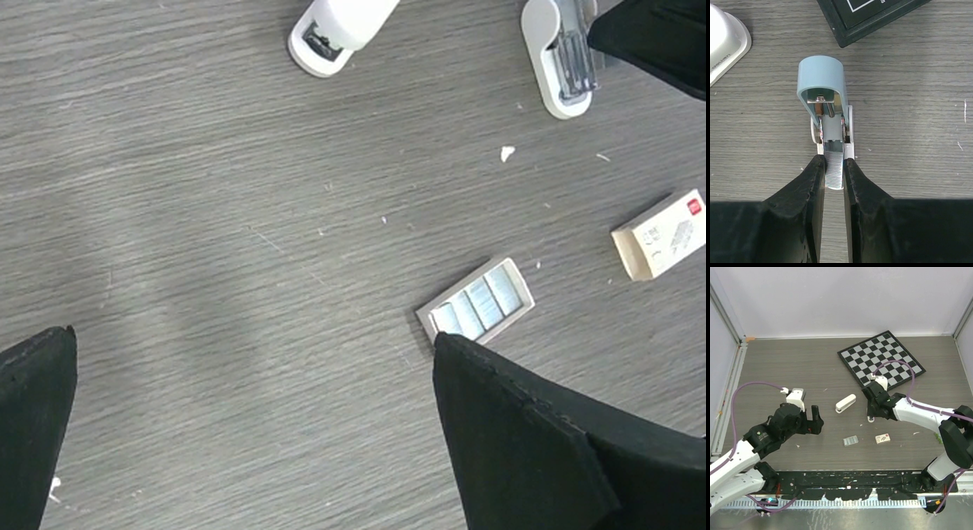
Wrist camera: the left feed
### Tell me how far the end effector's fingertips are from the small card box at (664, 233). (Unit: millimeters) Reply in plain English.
Looks like 293 millimeters.

